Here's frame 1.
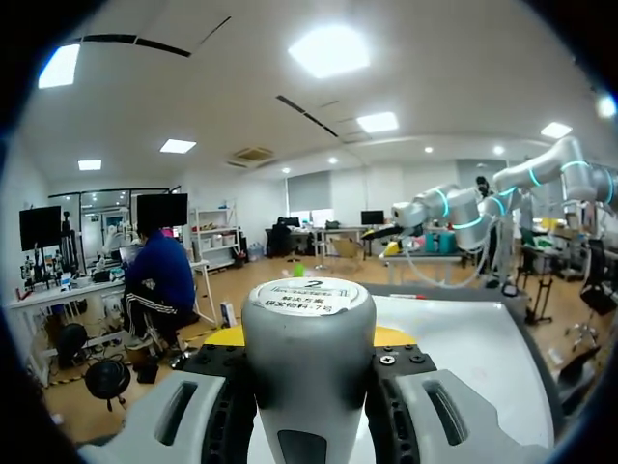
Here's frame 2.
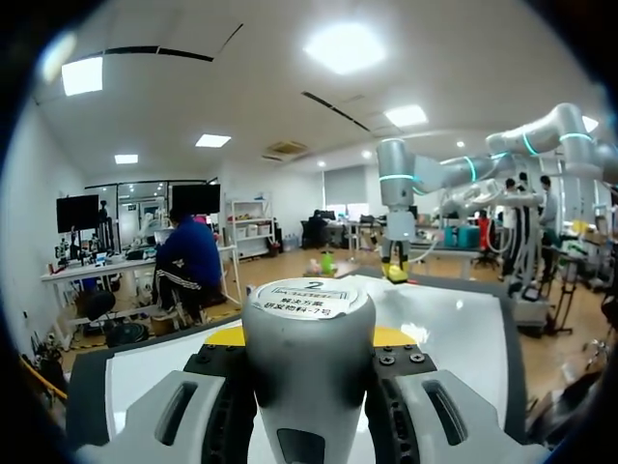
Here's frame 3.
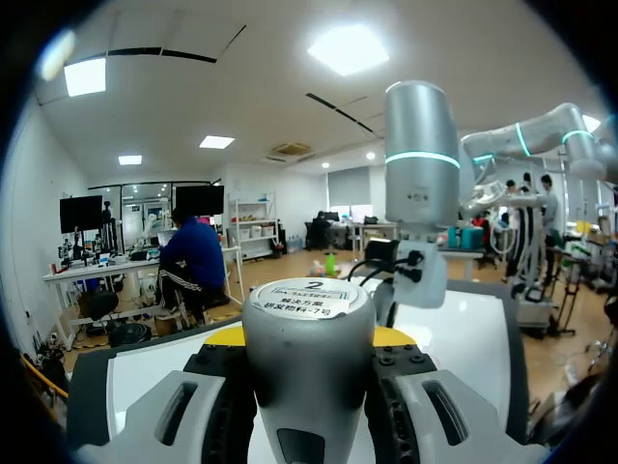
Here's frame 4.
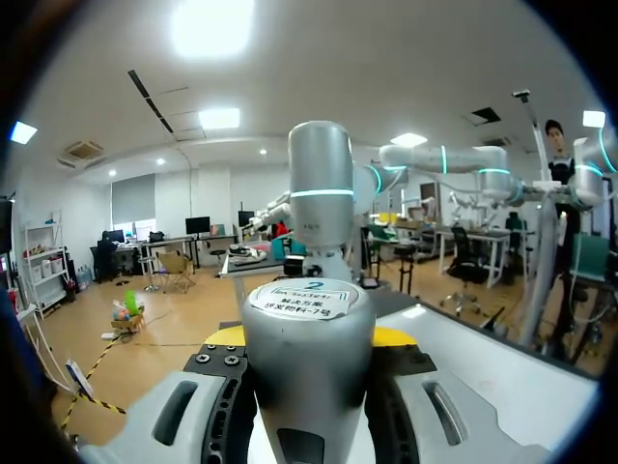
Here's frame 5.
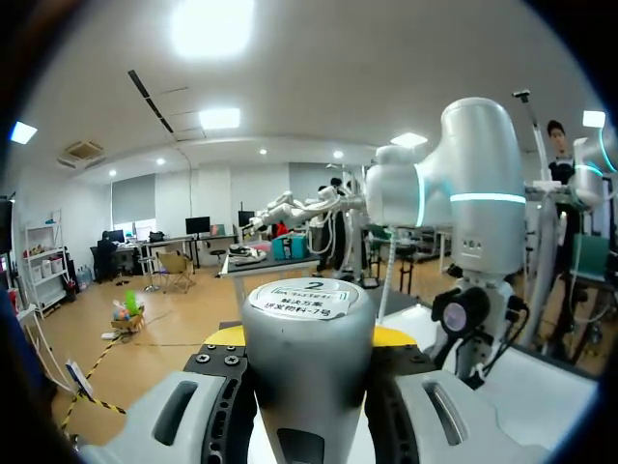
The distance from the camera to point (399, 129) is 323 cm.
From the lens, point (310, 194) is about 520 cm away.
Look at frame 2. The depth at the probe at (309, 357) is 6 cm.
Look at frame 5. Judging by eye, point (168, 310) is 213 cm from the camera.
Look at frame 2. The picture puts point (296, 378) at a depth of 6 cm.
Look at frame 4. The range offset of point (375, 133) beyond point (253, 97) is 143 cm.
